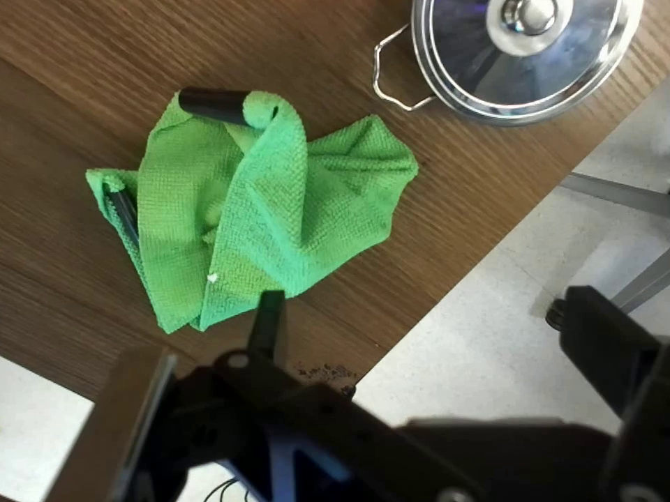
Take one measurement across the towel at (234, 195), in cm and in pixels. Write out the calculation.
Real span ≈ 14.2 cm
Edge pixels: (127, 251), (381, 120)
Span in the image = sqrt((381 - 127)^2 + (251 - 120)^2) = 286 px
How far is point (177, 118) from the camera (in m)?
0.248
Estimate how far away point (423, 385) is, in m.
1.373
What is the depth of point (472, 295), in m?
1.263
